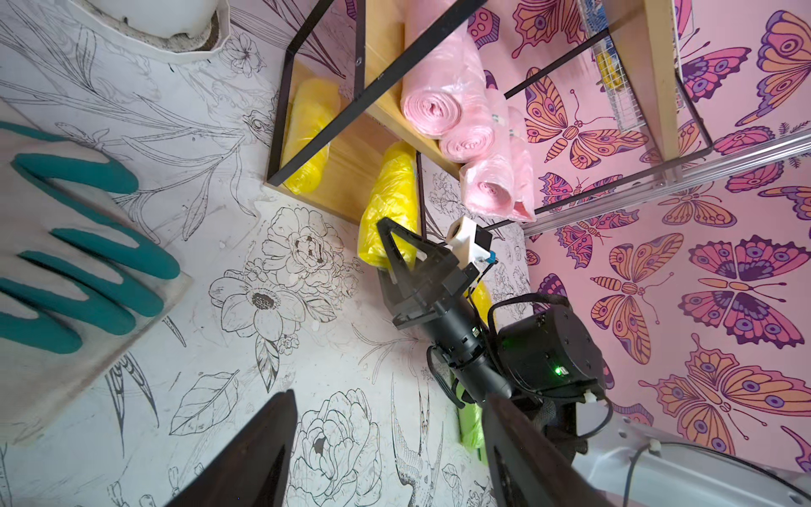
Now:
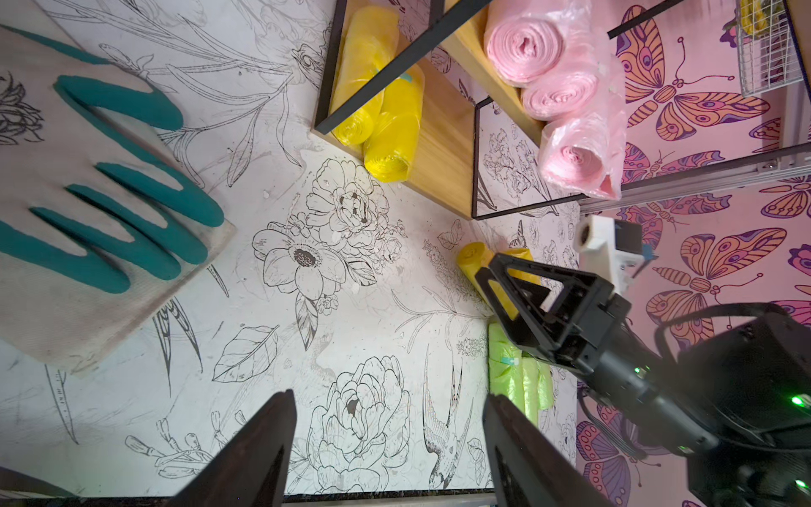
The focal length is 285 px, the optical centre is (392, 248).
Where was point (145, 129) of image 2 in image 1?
[100, 194]
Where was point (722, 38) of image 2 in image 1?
[602, 89]
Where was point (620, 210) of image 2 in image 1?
[557, 230]
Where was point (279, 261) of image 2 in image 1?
[237, 306]
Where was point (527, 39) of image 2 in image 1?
[434, 104]
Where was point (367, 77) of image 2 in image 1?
[311, 136]
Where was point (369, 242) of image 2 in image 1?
[326, 280]
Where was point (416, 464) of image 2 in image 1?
[391, 499]
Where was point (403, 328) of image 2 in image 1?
[366, 360]
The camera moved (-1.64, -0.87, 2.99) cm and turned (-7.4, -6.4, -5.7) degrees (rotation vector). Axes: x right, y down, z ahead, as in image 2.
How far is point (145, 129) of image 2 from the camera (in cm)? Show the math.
Match in image 1: (100, 194)
Lens distortion: small
Without the rotation = (100, 194) rotated by (7.4, 6.4, 5.7) degrees = (157, 136)
Shift in x = 157 - 145 = 12 px
Pixels from centre = 157 - 392 = -235 px
Depth = (focal length * move right - pixels from centre * move ahead) / shift = (285 * (-1.64) - (-235) * 2.99) / 12 = (-467.4 - (-702.65)) / 12 = 235.25 / 12 = 19.6 cm
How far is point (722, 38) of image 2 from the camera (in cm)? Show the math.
Match in image 1: (602, 89)
Lens distortion: small, but non-square pixels can throw off triangulation
Depth: about 49.9 cm
